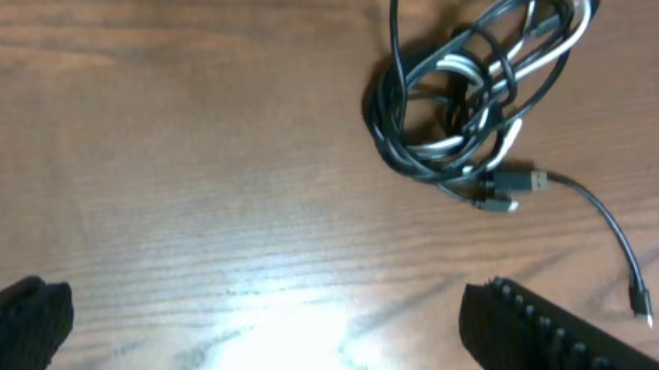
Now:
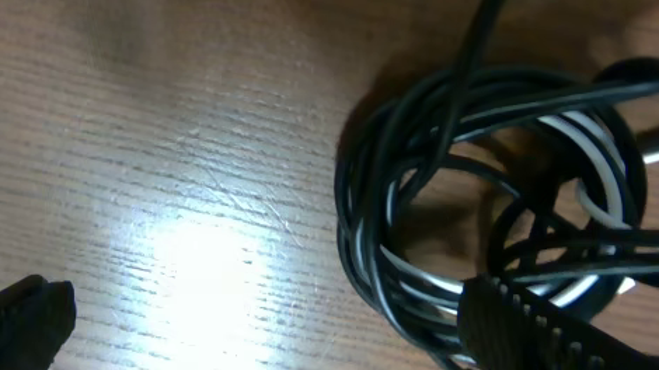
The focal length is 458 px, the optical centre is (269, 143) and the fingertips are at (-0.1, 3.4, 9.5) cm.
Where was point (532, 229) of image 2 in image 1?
[460, 111]
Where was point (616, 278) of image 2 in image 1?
[493, 104]
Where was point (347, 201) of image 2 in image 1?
[376, 133]
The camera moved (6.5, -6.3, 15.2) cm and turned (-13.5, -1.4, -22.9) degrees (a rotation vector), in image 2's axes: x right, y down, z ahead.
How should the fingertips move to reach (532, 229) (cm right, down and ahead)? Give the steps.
Match in image 1: (460, 111)
Lens distortion: small
With the camera's turn undone = (460, 111) rotated by (13.5, 1.4, 22.9) degrees = (497, 85)
Disparity in y = 85 - 229 = -144 px
Pixels from centre = 85 - 143 = -58 px
Depth = (focal length · move down - pixels from centre · move ahead) / disparity = (458 · (-6.3) - (-58) · 15.2) / (-144) = (-2885.4 - (-881.6)) / (-144) = -2003.8 / (-144) = 13.9 cm
Right of the camera = (x - centre x) · depth / focal length = (532 - 269) · 13.9 / 458 = 8.0 cm
Down from the camera = (y - centre y) · depth / focal length = (229 - 143) · 13.9 / 458 = 2.6 cm
Offset = (right, down, depth) - fingertips = (8.0, 2.6, 13.9) - (-0.1, 3.4, 9.5) = (8.1, -0.8, 4.4) cm
Between the fingers? no
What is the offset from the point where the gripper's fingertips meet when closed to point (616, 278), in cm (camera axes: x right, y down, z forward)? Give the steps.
Match in image 1: (493, 104)
Lens distortion: small
With the camera's turn undone = (493, 104) rotated by (13.5, 1.4, 22.9) degrees = (532, 91)
Disparity in y = 91 - 278 = -187 px
Pixels from centre = 91 - 143 = -52 px
Depth = (focal length · move down - pixels from centre · move ahead) / disparity = (458 · (-6.3) - (-52) · 15.2) / (-187) = (-2885.4 - (-790.4)) / (-187) = -2095 / (-187) = 11.2 cm
Right of the camera ≈ 8.6 cm
Down from the camera ≈ 3.4 cm
Offset = (right, down, depth) - fingertips = (8.6, 3.4, 11.2) - (-0.1, 3.4, 9.5) = (8.7, 0.0, 1.7) cm
Between the fingers? no
